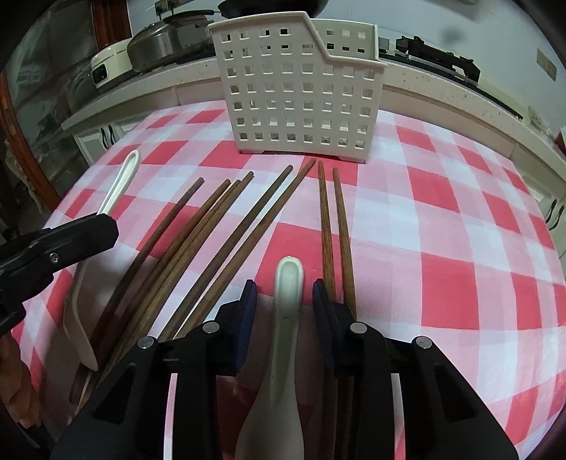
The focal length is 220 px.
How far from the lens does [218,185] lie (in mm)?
200

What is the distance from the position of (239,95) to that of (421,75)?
0.889 ft

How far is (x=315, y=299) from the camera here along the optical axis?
115mm

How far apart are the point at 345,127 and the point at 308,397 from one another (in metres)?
0.212

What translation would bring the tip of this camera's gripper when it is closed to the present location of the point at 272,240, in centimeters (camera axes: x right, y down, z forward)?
(-1.0, -3.2, 2.7)

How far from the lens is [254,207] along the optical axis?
0.176 m

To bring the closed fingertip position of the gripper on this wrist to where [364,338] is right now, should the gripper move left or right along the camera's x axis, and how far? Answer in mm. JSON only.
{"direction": "right", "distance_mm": 29}

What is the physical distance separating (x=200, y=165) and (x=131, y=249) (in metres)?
0.119

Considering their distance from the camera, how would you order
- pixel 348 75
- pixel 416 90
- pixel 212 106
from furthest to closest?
pixel 212 106 → pixel 416 90 → pixel 348 75

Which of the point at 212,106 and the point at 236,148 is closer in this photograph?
the point at 236,148

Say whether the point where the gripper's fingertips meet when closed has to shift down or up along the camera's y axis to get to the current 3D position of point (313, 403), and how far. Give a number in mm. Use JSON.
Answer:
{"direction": "down", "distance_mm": 54}

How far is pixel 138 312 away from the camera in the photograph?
4.86 inches

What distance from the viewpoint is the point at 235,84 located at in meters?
0.163

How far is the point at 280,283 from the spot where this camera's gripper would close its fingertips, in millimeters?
8

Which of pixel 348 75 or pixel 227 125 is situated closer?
pixel 348 75

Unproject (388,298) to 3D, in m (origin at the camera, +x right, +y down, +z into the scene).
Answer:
(0.067, 0.041, 0.124)

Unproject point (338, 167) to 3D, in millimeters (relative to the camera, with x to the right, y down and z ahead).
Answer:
(54, -65, 204)

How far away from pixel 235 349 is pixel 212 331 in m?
0.011

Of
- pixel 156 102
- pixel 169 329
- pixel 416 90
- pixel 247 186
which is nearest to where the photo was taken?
pixel 169 329

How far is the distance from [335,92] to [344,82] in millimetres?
13

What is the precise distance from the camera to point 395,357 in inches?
2.59

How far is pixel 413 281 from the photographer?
0.423 ft

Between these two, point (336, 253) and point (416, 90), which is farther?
point (416, 90)

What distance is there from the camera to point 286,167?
20.4cm

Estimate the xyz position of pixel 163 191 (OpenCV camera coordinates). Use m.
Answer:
(-0.127, -0.045, 0.203)

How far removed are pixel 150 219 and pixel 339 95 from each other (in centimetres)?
20.4

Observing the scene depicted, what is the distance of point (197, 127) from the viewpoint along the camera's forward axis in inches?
11.65
